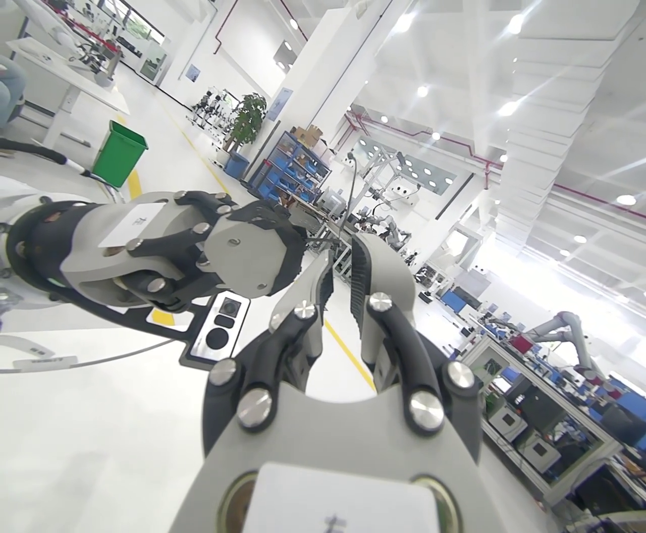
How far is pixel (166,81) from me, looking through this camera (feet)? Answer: 18.7
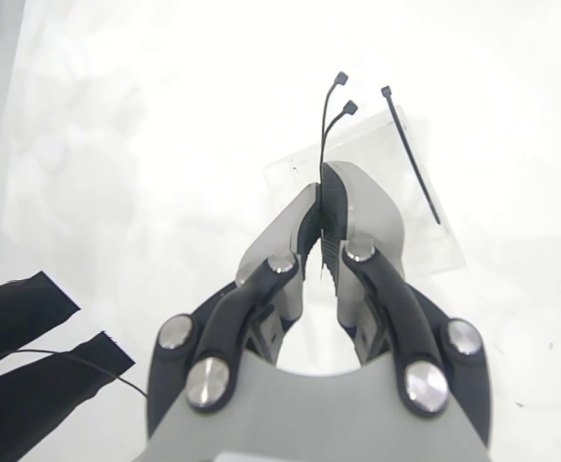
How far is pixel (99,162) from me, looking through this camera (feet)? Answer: 1.0
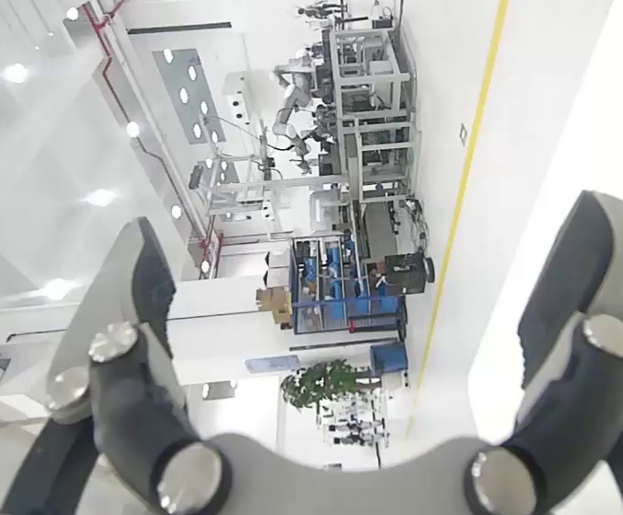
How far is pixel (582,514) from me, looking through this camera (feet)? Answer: 1.5
